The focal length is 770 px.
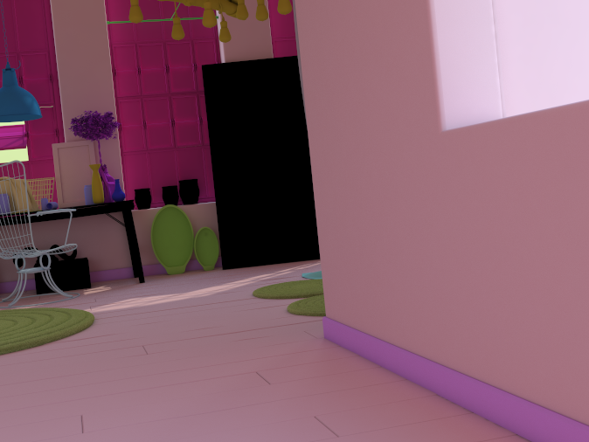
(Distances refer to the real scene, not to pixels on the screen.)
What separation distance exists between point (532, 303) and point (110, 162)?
6.44 metres

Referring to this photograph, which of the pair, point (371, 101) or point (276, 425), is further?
point (371, 101)

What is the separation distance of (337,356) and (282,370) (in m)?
0.30

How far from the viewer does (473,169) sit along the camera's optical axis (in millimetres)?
2433

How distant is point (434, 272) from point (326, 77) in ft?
4.06

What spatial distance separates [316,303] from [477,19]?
105 inches

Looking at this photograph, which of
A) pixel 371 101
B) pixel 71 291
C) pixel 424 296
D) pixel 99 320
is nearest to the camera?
pixel 424 296

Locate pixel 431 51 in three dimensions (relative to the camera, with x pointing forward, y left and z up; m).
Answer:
(2.61, -0.45, 0.56)

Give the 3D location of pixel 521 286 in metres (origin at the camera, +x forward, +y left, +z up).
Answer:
(2.25, -0.64, -0.19)

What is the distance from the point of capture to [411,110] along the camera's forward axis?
2.80 metres

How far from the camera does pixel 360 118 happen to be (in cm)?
326

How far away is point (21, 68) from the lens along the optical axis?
7.96 meters

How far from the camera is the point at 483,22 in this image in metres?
2.64

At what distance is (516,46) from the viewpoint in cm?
277

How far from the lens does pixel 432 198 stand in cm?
272

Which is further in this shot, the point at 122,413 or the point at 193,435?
the point at 122,413

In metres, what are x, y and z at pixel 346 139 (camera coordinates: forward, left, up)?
(3.44, -0.23, 0.36)

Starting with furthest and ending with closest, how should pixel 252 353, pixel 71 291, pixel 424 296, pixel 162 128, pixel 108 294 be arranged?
1. pixel 162 128
2. pixel 71 291
3. pixel 108 294
4. pixel 252 353
5. pixel 424 296

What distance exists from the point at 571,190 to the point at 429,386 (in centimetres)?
113

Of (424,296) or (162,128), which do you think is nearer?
(424,296)

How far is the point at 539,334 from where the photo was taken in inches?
86.4

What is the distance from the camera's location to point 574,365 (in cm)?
206

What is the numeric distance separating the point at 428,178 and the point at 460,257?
12.5 inches
